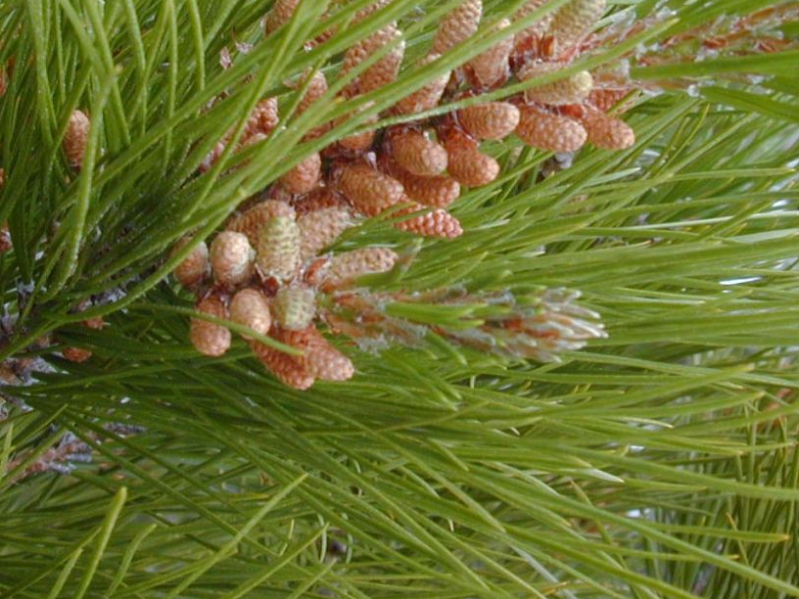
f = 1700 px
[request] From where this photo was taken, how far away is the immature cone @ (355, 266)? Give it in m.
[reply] 0.293 m
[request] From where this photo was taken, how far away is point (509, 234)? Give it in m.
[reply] 0.331 m
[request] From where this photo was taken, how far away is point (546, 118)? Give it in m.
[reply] 0.299 m
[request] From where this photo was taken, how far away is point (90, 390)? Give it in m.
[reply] 0.341 m
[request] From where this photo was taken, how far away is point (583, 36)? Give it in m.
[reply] 0.299 m
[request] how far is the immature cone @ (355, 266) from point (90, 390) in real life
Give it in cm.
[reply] 7.5 cm
